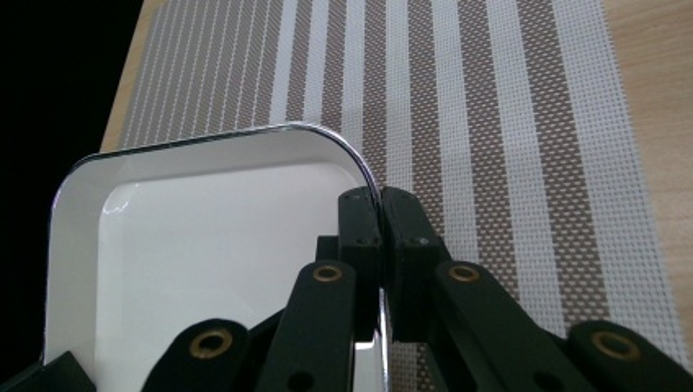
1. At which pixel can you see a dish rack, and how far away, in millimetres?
This image doesn't seem to have a dish rack in it.
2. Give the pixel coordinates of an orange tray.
This photo doesn't show any orange tray.
